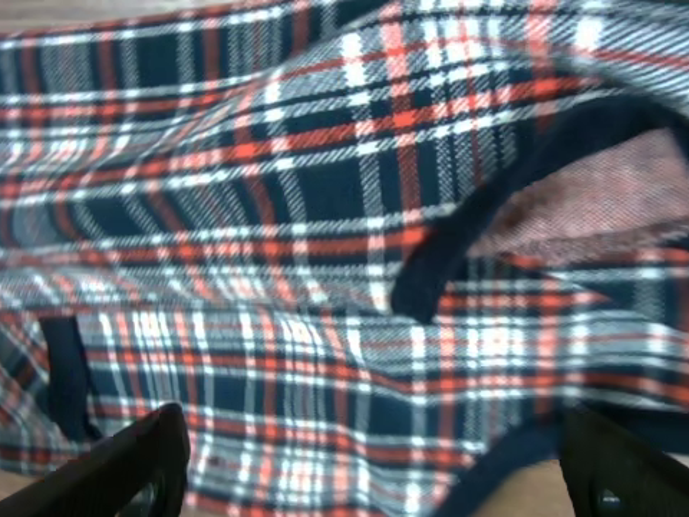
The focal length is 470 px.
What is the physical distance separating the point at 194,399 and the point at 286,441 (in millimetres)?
56

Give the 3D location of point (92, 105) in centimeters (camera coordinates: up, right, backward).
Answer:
(6.8, -11.1, -21.5)

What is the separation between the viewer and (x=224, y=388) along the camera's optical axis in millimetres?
247

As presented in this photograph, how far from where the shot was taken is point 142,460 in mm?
78

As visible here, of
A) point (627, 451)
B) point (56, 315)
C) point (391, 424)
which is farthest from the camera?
point (56, 315)

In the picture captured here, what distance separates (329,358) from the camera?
219 millimetres

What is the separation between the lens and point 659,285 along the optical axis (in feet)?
0.471

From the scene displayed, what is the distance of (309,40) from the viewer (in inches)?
6.96

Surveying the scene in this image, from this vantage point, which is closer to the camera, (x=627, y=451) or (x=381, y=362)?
(x=627, y=451)

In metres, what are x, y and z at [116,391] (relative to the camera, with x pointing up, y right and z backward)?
(-0.076, -0.129, -0.276)

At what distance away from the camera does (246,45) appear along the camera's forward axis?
0.612 ft

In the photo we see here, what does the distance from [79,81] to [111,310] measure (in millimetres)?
114

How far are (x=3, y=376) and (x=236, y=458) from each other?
16.5 cm

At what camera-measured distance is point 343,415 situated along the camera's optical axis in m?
0.224

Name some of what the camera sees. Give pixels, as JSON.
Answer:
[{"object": "plaid", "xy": [289, 246]}]

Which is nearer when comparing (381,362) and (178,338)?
(381,362)

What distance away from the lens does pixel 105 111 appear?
0.700 ft
